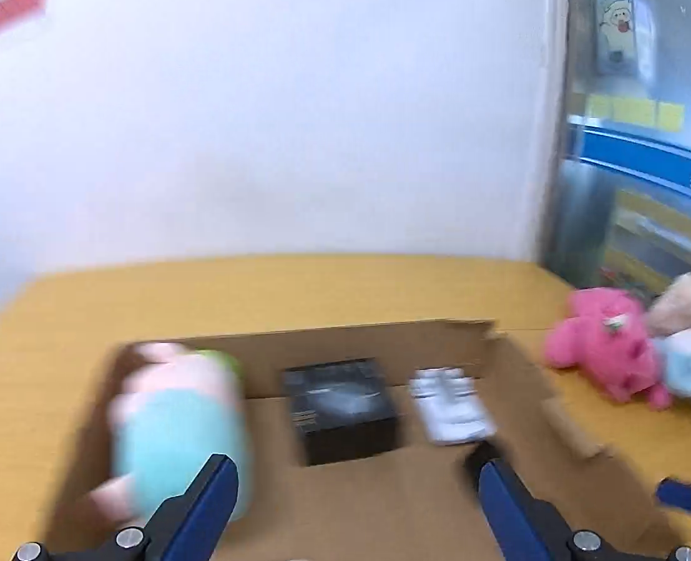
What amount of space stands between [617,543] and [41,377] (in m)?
0.72

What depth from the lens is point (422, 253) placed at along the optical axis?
100.2 centimetres

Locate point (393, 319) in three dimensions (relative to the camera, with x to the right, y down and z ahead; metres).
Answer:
(0.080, 0.064, 0.632)

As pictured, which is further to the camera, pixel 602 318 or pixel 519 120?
pixel 519 120

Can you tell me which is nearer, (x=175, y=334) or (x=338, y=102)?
(x=175, y=334)

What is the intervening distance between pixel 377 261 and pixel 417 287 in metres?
0.17

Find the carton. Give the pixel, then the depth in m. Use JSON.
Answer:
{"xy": [343, 410], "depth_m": 0.337}

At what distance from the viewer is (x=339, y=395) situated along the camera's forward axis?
1.166 ft

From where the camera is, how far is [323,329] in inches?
16.32

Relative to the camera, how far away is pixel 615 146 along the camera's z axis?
79.0 centimetres

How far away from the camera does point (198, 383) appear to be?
0.962ft

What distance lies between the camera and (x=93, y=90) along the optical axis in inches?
26.06

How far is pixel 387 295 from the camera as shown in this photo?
726 mm

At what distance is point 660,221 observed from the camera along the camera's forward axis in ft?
2.22

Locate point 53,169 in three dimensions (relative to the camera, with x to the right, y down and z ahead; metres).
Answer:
(-0.690, -0.307, 0.700)

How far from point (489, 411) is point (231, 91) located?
0.79 m

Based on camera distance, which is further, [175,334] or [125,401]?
[175,334]

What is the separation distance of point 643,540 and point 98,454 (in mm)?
468
